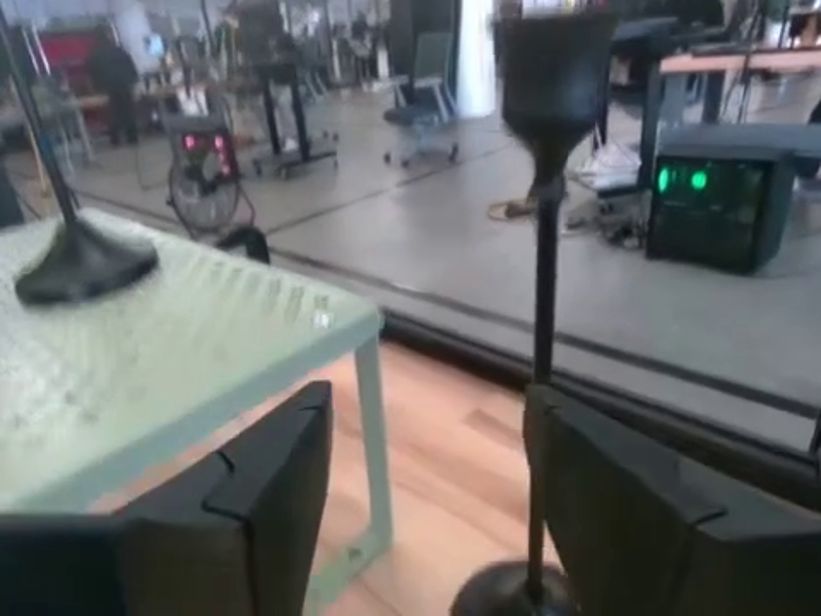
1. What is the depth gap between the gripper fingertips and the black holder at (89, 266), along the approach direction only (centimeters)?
15.8 cm
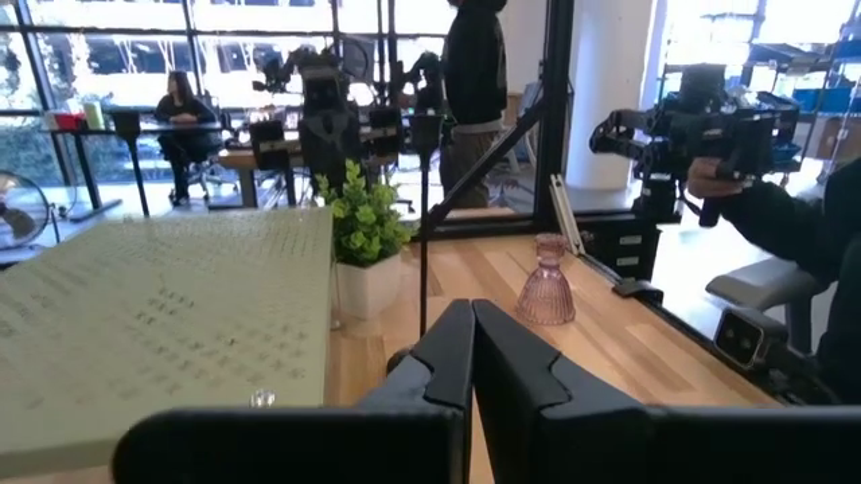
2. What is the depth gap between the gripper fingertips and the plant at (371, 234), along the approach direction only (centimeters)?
34.2 cm
